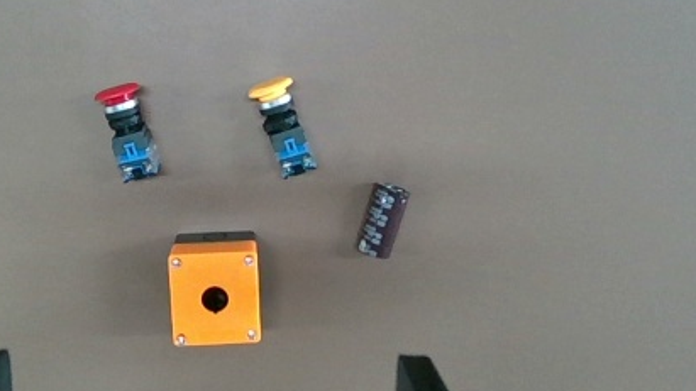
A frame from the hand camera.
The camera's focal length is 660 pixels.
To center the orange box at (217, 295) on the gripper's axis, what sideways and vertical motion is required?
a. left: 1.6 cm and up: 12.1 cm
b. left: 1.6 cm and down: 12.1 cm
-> b
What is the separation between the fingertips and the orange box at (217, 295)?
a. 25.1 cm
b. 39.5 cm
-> b
